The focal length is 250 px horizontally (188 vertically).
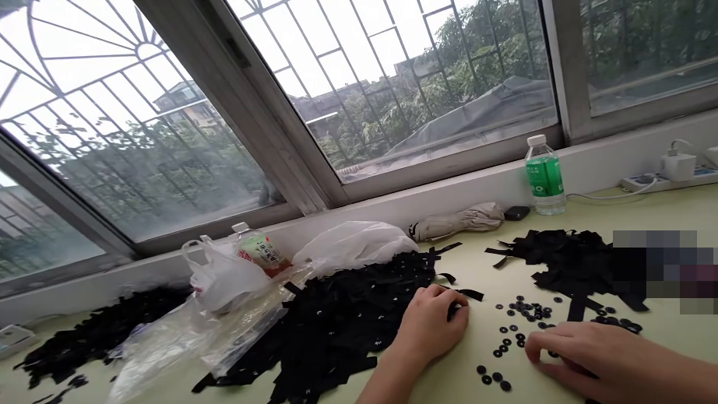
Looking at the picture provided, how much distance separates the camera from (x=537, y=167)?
17.96 inches

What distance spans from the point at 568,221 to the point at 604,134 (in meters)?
0.340

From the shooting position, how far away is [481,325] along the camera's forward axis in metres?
0.299

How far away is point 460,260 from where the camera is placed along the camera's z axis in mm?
459

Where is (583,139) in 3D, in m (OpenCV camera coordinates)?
(0.562, -0.211, 0.542)

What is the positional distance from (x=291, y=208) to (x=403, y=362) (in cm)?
68.5

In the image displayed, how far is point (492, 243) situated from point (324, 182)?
1.699ft

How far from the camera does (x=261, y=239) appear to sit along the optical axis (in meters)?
0.666

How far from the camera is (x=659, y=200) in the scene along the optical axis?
39.8 centimetres

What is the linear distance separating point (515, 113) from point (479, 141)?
208 millimetres

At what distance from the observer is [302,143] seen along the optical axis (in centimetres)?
72.5

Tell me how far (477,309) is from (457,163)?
50.7 centimetres

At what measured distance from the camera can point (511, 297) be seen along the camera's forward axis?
0.318 metres

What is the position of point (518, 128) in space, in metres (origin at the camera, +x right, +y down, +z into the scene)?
(0.490, -0.303, 0.704)

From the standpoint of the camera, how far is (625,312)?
0.756 ft

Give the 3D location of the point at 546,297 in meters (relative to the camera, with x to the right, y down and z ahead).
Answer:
(0.255, 0.174, 0.294)

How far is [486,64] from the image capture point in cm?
154.2

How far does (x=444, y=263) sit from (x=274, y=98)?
671 mm
